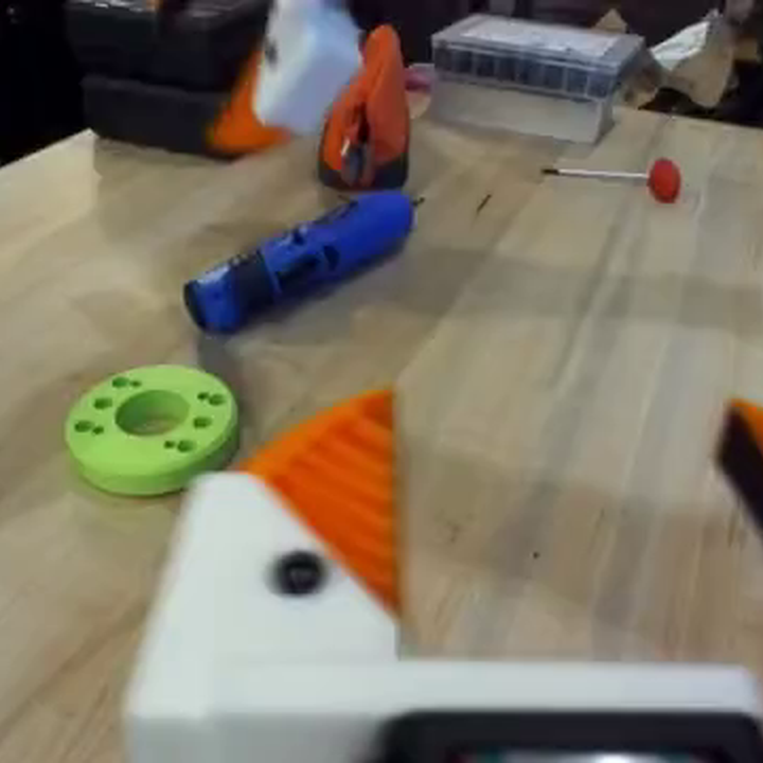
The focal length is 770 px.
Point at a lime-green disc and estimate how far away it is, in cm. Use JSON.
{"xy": [151, 433], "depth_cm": 42.2}
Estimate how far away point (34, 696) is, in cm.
30.2
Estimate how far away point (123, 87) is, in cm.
72.3
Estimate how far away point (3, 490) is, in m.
0.388
